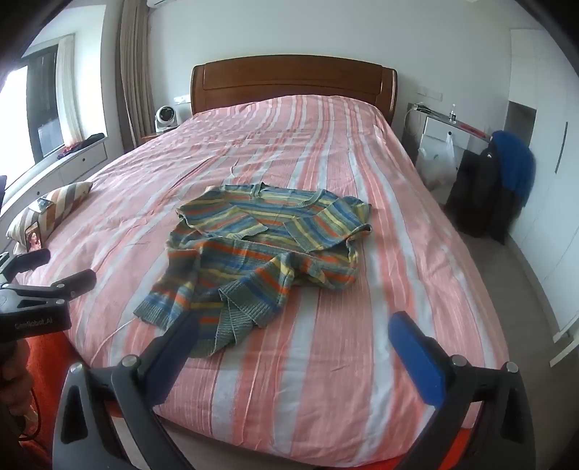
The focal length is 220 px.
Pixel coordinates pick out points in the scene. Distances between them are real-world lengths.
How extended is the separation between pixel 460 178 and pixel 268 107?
5.102ft

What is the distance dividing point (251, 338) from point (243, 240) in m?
0.188

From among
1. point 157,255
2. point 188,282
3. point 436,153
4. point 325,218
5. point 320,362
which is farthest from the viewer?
point 436,153

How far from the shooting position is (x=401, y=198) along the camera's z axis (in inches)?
20.88

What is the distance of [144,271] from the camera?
0.326 metres

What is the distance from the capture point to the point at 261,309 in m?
0.276

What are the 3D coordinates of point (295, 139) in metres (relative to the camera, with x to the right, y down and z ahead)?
(0.011, -0.516, 0.965)

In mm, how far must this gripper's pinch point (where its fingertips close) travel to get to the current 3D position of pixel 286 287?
157

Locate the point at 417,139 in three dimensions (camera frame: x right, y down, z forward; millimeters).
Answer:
(912, -806, 1307)

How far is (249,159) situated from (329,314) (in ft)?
2.047

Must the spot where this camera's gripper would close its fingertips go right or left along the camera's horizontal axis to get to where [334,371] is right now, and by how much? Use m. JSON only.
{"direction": "right", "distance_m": 0.047}

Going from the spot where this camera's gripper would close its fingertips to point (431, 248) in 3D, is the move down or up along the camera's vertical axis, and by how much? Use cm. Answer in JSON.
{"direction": "up", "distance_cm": 3.7}

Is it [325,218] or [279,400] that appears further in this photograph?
[325,218]

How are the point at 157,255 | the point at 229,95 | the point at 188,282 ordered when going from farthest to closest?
the point at 229,95, the point at 157,255, the point at 188,282

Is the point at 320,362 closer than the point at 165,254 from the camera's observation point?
Yes

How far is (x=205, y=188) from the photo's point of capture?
0.550 m

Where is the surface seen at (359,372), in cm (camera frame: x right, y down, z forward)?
(8.0, 14.9, 23.1)

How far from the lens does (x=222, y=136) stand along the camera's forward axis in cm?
100.4

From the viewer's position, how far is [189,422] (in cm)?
18.4

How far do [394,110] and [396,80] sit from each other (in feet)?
0.867

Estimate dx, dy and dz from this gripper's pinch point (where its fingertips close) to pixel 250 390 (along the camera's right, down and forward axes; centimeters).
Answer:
(-4.9, 12.4, 8.4)

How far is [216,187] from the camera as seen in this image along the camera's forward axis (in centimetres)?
52.3

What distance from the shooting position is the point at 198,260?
0.310 metres

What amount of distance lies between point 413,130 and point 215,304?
5.937 feet

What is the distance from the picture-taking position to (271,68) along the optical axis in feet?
4.360

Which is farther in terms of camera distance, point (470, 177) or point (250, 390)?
point (470, 177)

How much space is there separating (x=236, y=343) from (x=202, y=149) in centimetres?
85.3
